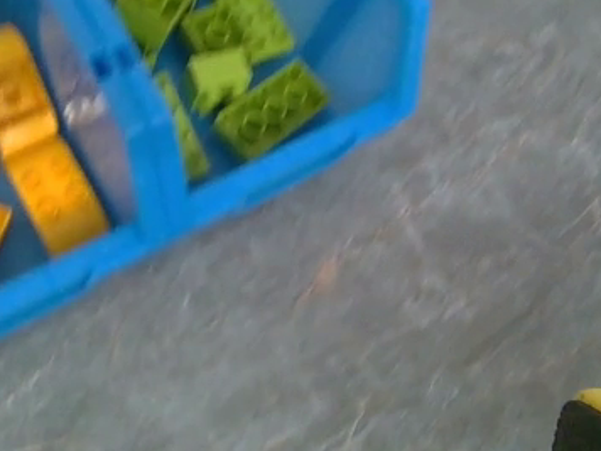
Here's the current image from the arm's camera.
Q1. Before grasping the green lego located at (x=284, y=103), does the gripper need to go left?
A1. no

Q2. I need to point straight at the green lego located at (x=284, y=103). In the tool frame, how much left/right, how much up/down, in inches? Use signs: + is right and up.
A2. 1.1, -2.3

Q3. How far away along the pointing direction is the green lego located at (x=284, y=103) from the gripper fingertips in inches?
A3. 11.4

